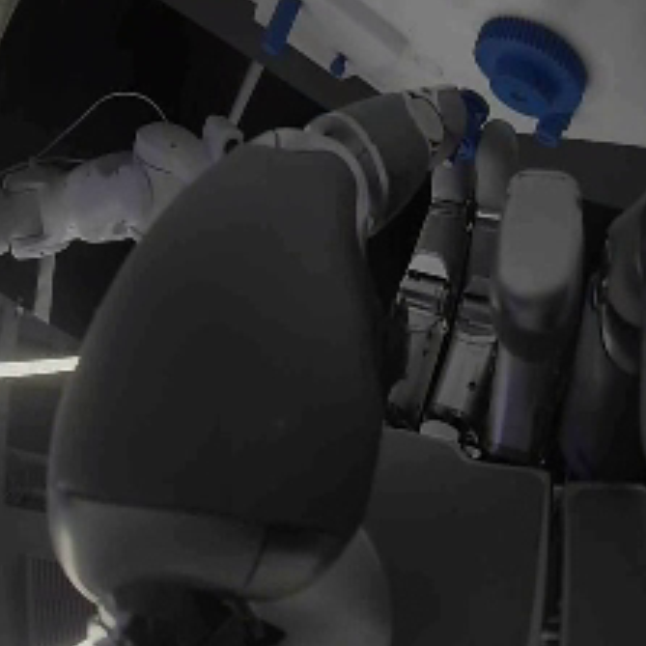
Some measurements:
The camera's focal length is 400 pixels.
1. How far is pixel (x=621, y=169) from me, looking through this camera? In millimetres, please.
Looks like 165 mm.
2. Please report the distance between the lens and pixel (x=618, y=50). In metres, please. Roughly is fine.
Approximately 0.09 m.
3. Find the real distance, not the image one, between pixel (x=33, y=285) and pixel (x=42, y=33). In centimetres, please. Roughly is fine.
Around 78 cm.
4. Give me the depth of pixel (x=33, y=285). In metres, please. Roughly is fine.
Depth: 1.33 m.
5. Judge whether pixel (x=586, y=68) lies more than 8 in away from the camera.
no
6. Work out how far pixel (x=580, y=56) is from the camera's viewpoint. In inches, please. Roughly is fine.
Around 4 in.
